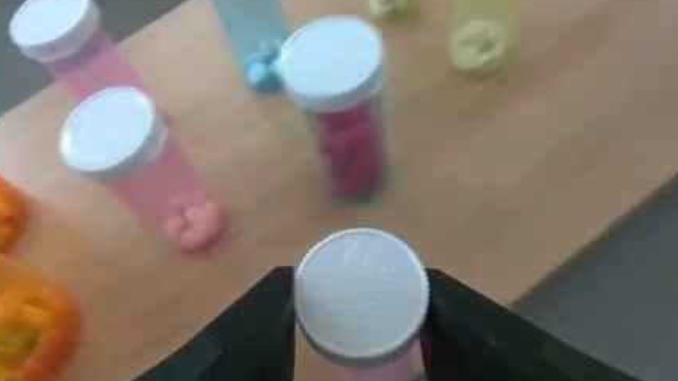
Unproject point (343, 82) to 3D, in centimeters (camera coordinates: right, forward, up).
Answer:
(0.1, 12.6, 2.6)

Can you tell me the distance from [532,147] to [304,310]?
0.407ft

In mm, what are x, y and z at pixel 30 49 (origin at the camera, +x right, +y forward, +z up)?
(-94, 151, 43)

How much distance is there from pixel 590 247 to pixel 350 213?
8.1cm

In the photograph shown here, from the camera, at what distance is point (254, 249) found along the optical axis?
179 millimetres

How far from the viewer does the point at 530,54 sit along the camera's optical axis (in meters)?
0.20

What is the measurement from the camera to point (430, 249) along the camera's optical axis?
175mm

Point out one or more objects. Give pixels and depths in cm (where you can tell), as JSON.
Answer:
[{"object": "small pink bottle", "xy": [368, 373]}, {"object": "wooden shelf", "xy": [622, 87], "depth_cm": 19.2}]

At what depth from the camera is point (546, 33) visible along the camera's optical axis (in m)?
0.21

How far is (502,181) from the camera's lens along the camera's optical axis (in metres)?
0.18

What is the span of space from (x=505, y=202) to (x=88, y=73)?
0.485 feet

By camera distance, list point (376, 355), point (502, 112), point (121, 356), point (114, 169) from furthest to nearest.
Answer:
1. point (502, 112)
2. point (121, 356)
3. point (114, 169)
4. point (376, 355)

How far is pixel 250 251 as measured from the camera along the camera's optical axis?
179 millimetres

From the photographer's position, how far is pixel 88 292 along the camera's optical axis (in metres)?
0.18

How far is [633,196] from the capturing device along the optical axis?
17.3cm

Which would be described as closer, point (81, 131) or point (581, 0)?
point (81, 131)

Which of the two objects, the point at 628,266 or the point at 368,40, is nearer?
the point at 368,40

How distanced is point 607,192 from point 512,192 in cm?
3.1
